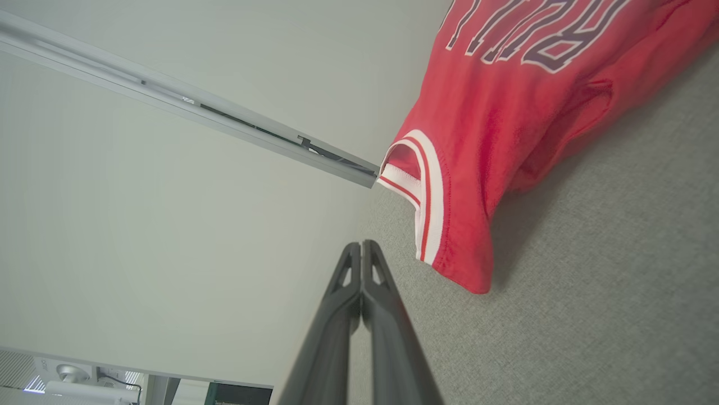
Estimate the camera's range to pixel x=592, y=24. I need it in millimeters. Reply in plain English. Looking through the camera, pixel x=592, y=24 is about 165 mm away.
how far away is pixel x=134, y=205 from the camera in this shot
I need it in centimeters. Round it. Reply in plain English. The depth of pixel x=134, y=205 is 74 cm.
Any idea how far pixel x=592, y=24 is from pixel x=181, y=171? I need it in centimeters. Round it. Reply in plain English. Pixel x=181, y=171 lies at a distance from pixel x=592, y=24 of about 84 cm.
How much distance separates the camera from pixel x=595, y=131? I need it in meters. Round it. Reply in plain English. Pixel x=595, y=131 lies at roughly 0.17 m from the camera.
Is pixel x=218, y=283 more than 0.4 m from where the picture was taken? Yes
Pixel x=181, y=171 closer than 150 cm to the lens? Yes
